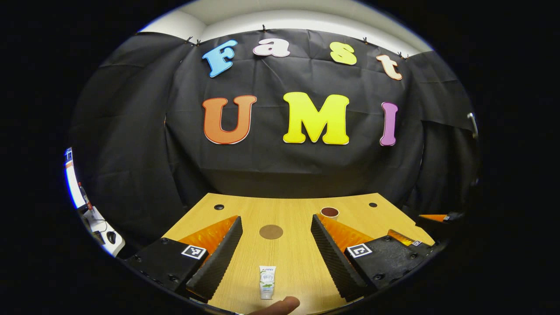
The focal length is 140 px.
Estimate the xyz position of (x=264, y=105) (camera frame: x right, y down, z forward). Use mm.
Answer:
(-92, -363, 763)

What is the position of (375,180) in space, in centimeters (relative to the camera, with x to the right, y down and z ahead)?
(67.1, 17.3, 79.9)

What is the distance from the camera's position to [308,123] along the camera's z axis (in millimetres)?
759

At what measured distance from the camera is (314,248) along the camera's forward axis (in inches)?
14.63

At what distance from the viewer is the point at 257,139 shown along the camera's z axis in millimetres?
773

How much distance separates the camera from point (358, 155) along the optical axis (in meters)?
0.761

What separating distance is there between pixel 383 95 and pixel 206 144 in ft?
4.292

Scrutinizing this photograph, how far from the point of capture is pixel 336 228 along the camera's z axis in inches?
4.36

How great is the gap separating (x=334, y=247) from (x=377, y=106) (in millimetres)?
1039

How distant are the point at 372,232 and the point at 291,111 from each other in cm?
84.2

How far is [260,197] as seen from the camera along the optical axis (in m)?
0.811

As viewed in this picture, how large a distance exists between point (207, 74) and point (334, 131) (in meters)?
1.009

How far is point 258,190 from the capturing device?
2.632 feet

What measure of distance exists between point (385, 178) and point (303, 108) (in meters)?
0.808

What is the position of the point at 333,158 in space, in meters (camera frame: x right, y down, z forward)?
(0.311, -0.007, 0.765)

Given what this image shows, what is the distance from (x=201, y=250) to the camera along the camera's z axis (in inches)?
2.58

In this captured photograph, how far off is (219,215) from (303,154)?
22.39 inches

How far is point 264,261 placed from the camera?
0.308m
